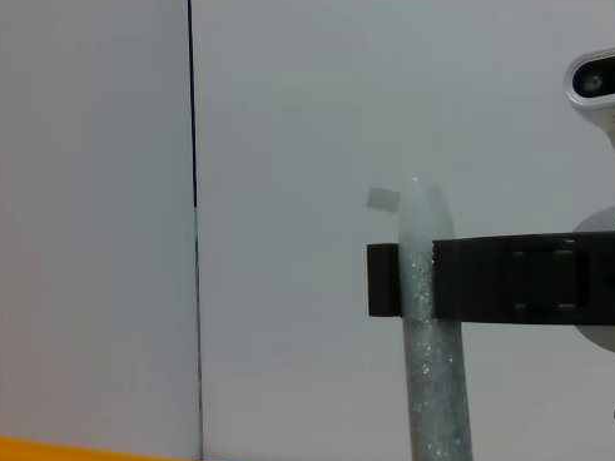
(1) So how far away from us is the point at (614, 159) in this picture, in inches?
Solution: 26 in, roughly.
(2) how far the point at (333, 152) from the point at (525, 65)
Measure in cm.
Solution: Around 19 cm.
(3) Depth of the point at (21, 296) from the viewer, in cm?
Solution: Its depth is about 55 cm.
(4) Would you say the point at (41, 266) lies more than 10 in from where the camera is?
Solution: Yep.
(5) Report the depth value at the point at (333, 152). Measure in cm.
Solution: Somewhere near 73 cm.
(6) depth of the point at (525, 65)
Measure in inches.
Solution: The point at (525, 65) sits about 26 in away.
